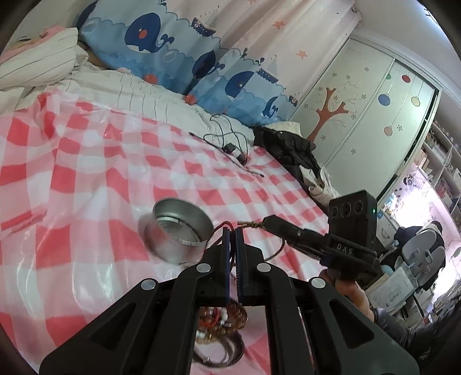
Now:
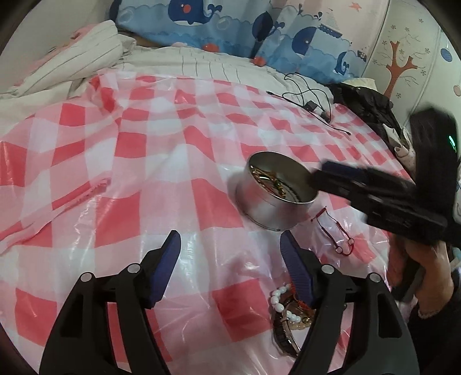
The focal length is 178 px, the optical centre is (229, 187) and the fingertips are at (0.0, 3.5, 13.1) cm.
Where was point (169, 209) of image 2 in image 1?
[92, 243]
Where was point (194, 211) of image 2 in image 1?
[110, 246]
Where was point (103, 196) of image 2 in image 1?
[41, 225]
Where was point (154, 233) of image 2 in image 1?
[82, 261]
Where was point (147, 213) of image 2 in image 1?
[76, 244]
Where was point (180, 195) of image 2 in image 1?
[100, 232]
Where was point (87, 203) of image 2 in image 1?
[29, 230]
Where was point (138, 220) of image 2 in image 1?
[69, 249]
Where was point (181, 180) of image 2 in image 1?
[101, 219]
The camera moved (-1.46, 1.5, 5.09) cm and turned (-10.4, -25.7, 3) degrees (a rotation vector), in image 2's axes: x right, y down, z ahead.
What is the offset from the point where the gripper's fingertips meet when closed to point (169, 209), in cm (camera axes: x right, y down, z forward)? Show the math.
Match in image 1: (92, 243)
Lens distortion: too large to triangulate
Depth by eye ≈ 15.9 cm
Right of the camera ≈ -5.6 cm
Down from the camera ≈ 2.0 cm
Offset = (right, down, depth) − fingertips = (-5.6, 2.0, 15.9) − (0.0, 3.5, 13.1) = (-5.6, -1.5, 2.8) cm
Between the fingers? no
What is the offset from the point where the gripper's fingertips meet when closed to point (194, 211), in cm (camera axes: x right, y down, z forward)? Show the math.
Match in image 1: (110, 246)
Lens distortion: too large to triangulate
Depth by eye ≈ 16.6 cm
Right of the camera = (x − centre x) × depth ÷ focal length = (194 − 229) × 16.6 ÷ 178 = -3.3 cm
Down from the camera = (y − centre y) × depth ÷ focal length = (211 − 187) × 16.6 ÷ 178 = 2.2 cm
Offset = (right, down, depth) − fingertips = (-3.3, 2.2, 16.6) − (0.0, 3.5, 13.1) = (-3.3, -1.3, 3.5) cm
Between the fingers? no
